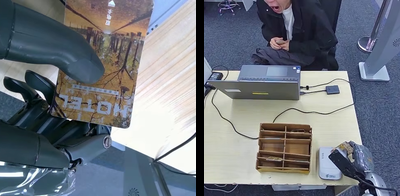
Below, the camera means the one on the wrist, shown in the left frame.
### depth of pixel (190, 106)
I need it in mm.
223

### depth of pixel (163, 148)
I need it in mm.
283

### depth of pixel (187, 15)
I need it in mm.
145

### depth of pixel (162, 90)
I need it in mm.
199

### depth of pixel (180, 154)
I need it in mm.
301

